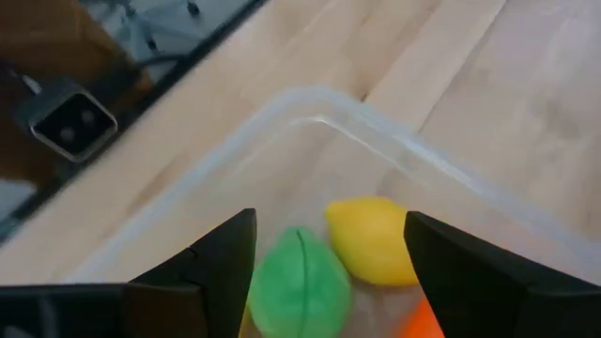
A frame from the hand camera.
**Question:** What's the depth to the spot at 84,107? Answer in metres. Roughly is fine.
**Answer:** Roughly 0.21 metres from the viewpoint.

**Question:** Which one is more in the foreground, the spot at 356,212 or the spot at 495,301?
**Answer:** The spot at 495,301 is the nearer one.

**Question:** From this vantage point, how far off is the spot at 194,40? Answer in metres. Roughly is fine.
**Answer:** 0.29 metres.

**Question:** What's the camera depth reading for the spot at 482,233? Answer in metres. Roughly is fine.
**Answer:** That's 0.18 metres.

**Question:** What is the distance between the camera and the spot at 139,116? Answer in metres. Roughly is fine.
**Answer:** That's 0.26 metres.

**Question:** So how far away from us is the spot at 423,77 in this picture? Answer in metres. Roughly is fine.
**Answer:** 0.24 metres.

